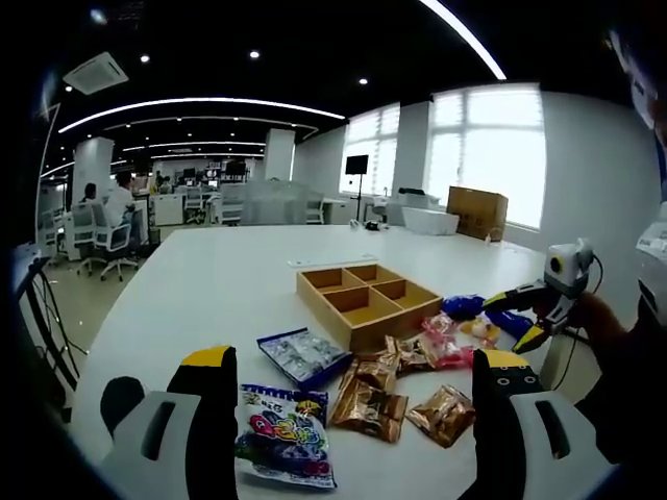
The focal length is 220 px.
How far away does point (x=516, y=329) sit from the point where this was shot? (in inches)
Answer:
Roughly 12.2 inches from the viewpoint.
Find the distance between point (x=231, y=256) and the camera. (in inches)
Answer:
It's about 23.2 inches away.
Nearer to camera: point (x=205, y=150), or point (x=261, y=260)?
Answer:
It's point (x=261, y=260).
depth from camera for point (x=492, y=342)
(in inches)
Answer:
The depth is 11.6 inches.
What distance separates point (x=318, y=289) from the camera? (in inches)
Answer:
About 17.8 inches from the camera.
